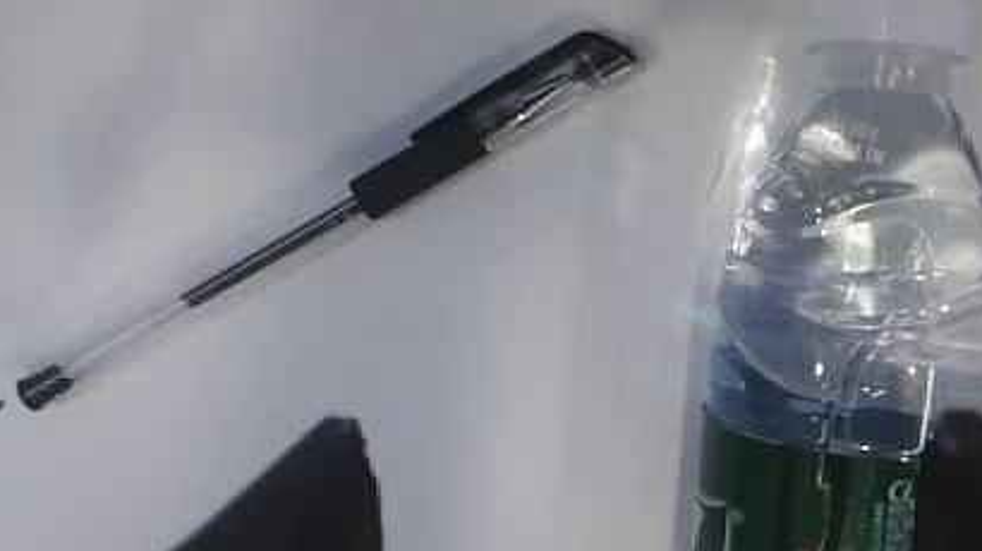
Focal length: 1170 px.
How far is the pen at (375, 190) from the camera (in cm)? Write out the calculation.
Physical size ≈ 15.0 cm
Edges: (26, 404), (617, 43)
Size in the image = sqrt((617 - 26)^2 + (404 - 43)^2) = 693 px
Depth = focal length * physical size / size in the image = 1170 * 15.0 / 693 = 25.3 cm
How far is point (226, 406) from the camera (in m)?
0.263
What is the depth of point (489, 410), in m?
0.268
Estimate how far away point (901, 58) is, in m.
0.230
